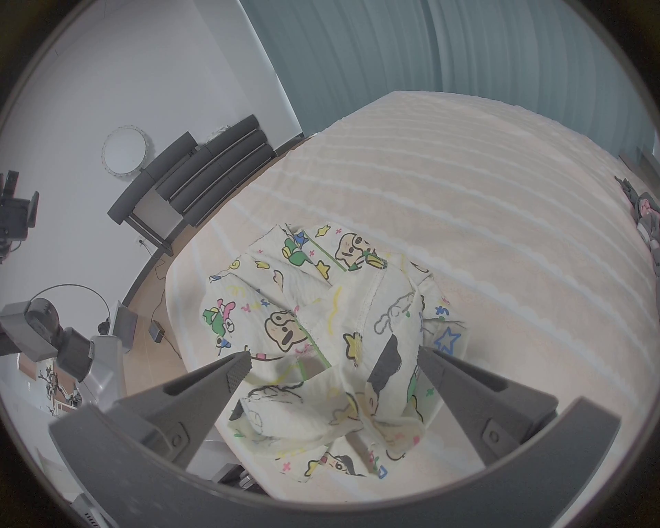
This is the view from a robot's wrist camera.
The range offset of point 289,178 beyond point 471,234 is 0.226 m.
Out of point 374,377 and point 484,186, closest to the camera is point 374,377.
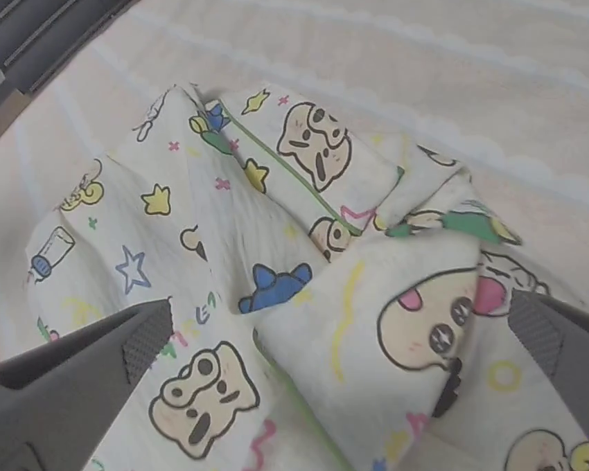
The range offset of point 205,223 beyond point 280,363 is 0.037 m.
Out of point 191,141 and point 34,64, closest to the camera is point 191,141.
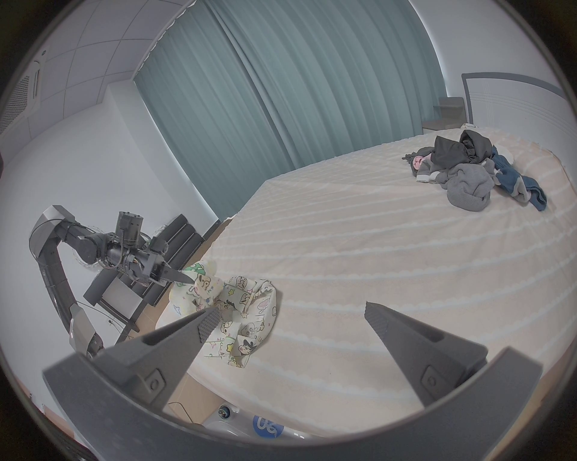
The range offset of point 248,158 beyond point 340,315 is 1.443 m.
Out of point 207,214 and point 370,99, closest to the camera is point 370,99.
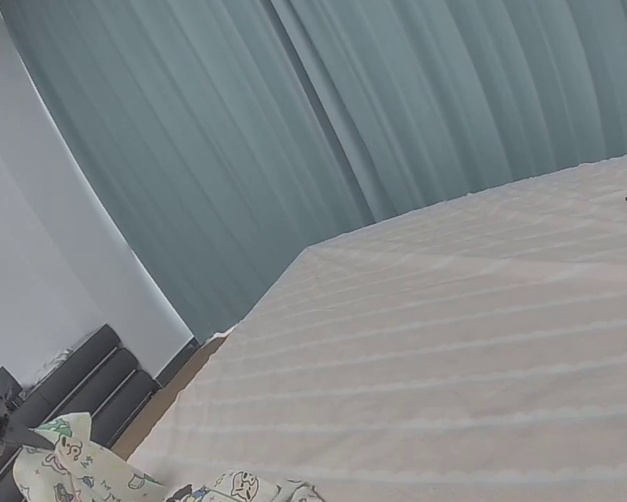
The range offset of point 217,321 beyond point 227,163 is 0.551 m.
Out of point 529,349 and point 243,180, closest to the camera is point 529,349.
